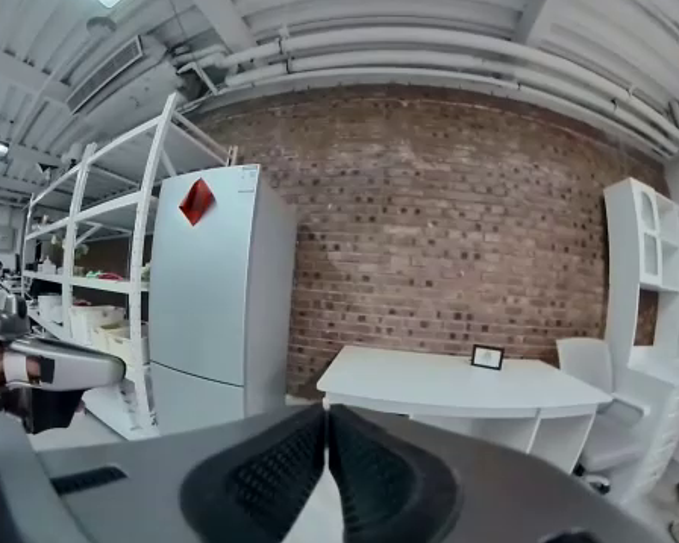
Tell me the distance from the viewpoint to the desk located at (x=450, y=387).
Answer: 78.9cm.
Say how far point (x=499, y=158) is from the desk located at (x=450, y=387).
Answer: 144.3cm.
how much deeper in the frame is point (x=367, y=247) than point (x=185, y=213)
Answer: 53.7cm.
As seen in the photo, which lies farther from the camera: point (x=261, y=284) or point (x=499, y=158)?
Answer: Point (x=499, y=158).
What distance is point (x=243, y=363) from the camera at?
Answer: 76.9cm.
